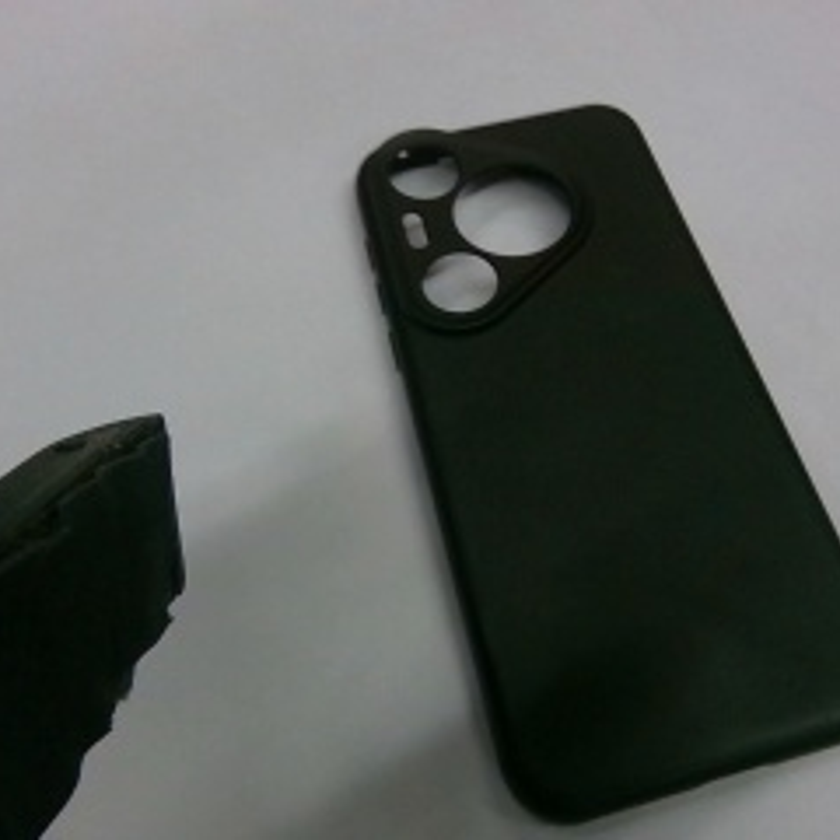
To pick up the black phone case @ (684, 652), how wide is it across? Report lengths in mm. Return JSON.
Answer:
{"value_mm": 74}
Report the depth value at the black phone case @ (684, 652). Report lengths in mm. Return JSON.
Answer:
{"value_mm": 142}
